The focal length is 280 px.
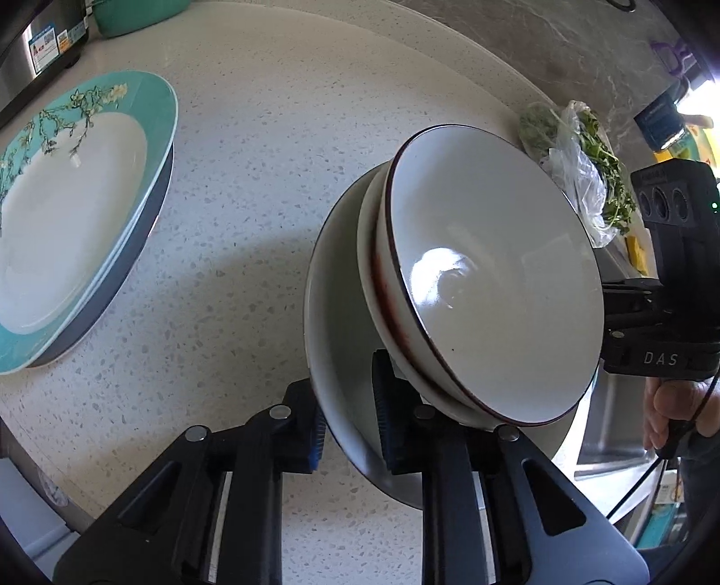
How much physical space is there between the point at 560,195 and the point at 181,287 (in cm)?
19.3

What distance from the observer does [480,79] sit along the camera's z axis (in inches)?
11.70

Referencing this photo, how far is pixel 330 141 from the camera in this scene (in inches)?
6.88

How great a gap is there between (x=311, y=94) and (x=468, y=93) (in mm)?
245

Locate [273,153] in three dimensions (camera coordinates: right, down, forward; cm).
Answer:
(-5.2, -9.5, 15.6)

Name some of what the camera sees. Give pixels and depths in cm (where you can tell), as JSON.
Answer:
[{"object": "larger white bowl", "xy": [335, 315]}, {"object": "teal flowered plate", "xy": [67, 216]}, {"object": "speckled white countertop", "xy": [252, 179], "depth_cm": 14.7}, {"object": "sink", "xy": [612, 427]}]

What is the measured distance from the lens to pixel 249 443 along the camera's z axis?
0.063 metres

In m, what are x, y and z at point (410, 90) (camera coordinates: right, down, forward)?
(0.060, -0.228, 0.235)

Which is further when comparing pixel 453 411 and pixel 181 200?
pixel 181 200

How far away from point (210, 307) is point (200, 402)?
0.045 metres

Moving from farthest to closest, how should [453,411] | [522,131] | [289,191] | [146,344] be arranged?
[522,131] → [289,191] → [146,344] → [453,411]

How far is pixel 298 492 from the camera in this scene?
0.109m

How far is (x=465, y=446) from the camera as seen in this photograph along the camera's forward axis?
0.201 feet

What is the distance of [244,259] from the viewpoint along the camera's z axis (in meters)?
0.133

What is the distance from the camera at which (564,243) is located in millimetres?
110

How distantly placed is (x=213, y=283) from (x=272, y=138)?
0.107 metres

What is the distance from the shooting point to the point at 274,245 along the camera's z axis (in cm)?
14.0

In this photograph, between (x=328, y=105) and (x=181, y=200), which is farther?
(x=328, y=105)
